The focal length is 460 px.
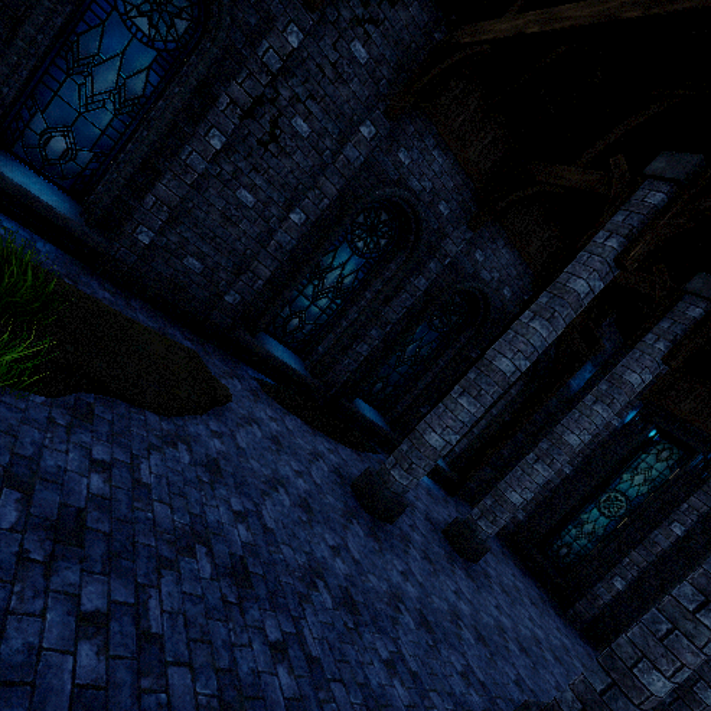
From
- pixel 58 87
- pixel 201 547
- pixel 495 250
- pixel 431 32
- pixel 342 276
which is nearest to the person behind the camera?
pixel 201 547

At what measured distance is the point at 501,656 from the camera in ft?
21.4

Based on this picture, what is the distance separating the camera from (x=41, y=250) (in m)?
6.84

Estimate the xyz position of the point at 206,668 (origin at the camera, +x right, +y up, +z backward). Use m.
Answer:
(-0.99, -2.08, -2.91)

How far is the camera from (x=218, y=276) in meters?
8.62

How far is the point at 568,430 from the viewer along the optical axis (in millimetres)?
9236

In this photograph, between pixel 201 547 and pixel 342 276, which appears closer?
pixel 201 547

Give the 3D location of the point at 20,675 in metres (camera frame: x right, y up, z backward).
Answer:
(-1.65, -1.58, -2.14)

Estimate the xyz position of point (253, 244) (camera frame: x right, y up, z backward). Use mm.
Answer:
(-1893, 2010, -8623)

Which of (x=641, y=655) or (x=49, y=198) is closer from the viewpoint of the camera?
(x=641, y=655)

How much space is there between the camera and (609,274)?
7.32m

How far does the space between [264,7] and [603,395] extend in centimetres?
885

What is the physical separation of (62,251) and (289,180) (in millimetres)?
3906

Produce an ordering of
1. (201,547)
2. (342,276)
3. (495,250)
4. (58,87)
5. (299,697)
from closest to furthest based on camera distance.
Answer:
(299,697) → (201,547) → (58,87) → (342,276) → (495,250)

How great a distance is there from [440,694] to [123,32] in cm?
954

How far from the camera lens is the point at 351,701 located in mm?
3595

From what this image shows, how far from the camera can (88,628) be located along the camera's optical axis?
258 cm

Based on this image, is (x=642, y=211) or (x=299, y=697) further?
(x=642, y=211)

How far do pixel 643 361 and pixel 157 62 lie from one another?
986 cm

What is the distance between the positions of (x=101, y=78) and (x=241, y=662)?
798 cm

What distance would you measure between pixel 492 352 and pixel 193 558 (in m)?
5.54

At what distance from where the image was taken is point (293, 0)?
23.8 feet

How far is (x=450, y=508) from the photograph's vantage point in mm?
12461
